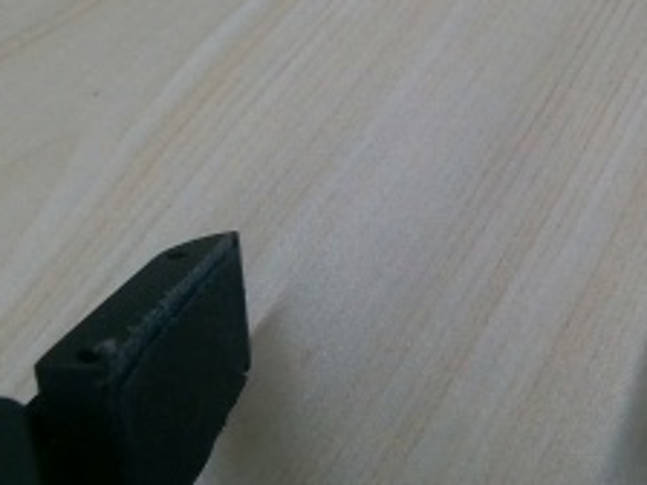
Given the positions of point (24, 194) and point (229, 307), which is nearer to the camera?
point (229, 307)

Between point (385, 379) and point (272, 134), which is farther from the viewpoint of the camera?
point (272, 134)

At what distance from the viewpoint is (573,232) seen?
0.108 m

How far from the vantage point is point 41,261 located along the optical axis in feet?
0.401

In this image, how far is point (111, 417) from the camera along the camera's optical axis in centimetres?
6.4

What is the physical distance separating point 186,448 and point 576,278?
68 millimetres

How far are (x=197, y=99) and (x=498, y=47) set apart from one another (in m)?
0.064

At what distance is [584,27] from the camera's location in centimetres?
13.0

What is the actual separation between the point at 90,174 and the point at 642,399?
10.8cm

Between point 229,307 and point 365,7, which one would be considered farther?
point 365,7

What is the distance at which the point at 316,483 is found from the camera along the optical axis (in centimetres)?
9.6

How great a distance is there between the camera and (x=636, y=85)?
12.1 centimetres

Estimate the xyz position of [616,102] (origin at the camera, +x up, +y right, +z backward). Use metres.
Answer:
(0.029, 0.060, -0.119)

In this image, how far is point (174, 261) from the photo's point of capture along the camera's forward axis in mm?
83

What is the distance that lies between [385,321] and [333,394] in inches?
0.57

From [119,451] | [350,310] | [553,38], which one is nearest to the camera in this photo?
[119,451]

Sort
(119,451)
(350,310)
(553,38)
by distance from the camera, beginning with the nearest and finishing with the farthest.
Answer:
(119,451)
(350,310)
(553,38)

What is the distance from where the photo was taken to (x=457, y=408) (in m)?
0.098

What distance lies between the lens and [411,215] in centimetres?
11.5

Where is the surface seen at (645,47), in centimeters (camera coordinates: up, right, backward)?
(4.2, 6.9, -12.5)

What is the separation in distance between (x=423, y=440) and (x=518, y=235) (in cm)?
4.0

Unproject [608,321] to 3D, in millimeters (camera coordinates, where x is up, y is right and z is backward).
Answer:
(-13, 48, -100)

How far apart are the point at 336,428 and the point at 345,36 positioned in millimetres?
84
